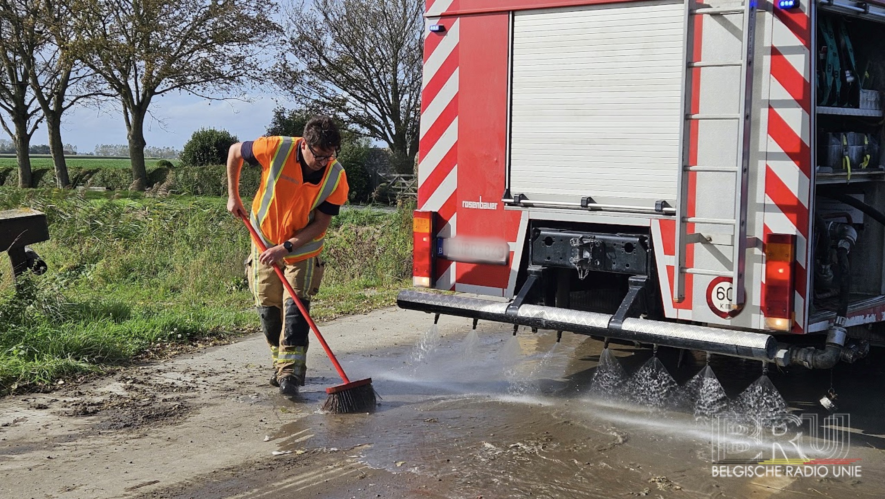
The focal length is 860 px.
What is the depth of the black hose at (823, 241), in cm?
504.7
